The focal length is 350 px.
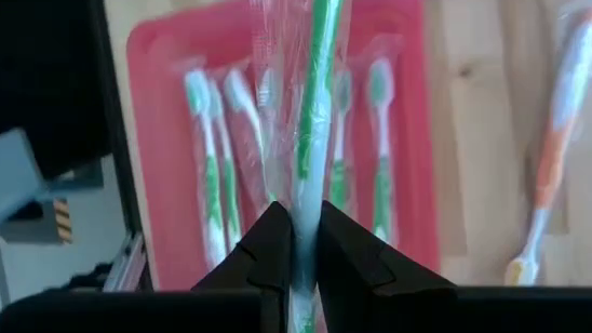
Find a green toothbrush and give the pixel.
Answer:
(322, 65)

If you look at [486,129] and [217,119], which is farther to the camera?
[217,119]

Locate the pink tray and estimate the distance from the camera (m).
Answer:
[169,65], 0.248 m

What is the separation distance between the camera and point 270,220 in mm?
90

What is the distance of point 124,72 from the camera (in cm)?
31.0

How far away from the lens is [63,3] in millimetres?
471

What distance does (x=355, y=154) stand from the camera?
0.25 m

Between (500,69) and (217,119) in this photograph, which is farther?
(217,119)

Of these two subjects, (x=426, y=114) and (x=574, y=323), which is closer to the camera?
(x=574, y=323)

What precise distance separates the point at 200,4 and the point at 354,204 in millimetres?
201

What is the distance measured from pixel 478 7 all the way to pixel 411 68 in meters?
0.05

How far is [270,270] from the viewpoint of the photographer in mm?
65

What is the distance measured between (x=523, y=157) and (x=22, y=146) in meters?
0.53

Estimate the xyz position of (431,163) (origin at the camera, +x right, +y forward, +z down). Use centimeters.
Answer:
(9.2, 24.6, -0.2)

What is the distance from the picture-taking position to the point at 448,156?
0.24 meters

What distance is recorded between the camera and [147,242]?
1.072ft

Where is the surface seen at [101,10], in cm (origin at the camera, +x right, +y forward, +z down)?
(-18.0, 30.9, -14.4)

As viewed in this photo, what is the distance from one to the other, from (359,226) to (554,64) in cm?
20.5

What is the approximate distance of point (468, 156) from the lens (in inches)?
9.38
